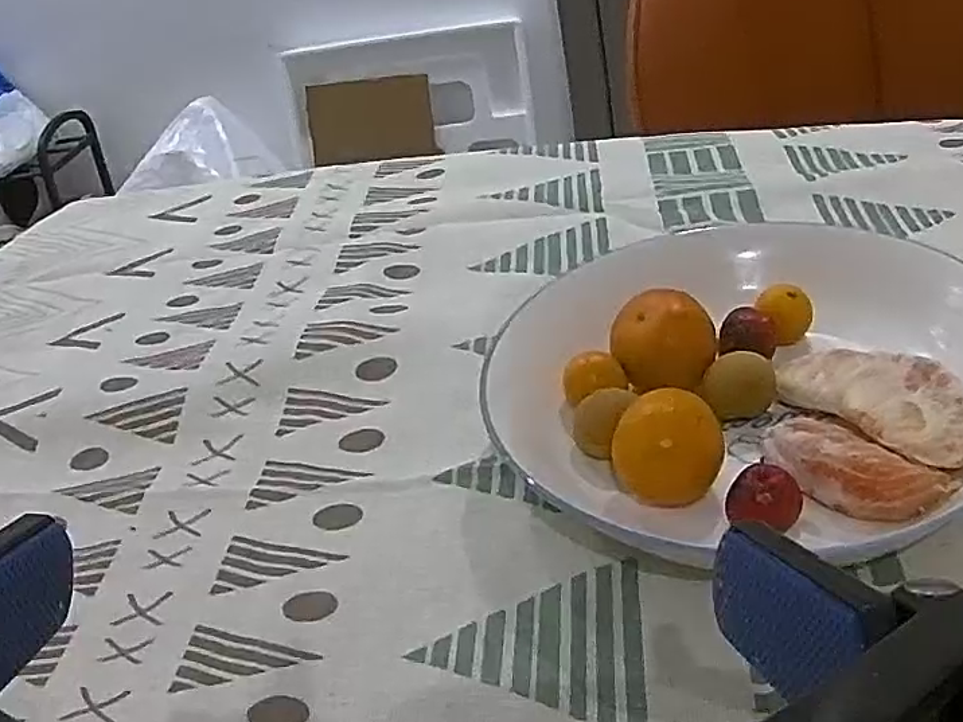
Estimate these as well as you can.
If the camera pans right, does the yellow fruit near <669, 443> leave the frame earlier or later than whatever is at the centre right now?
later

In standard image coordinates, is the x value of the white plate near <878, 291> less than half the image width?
no

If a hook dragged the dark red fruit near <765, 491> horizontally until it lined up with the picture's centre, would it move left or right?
left

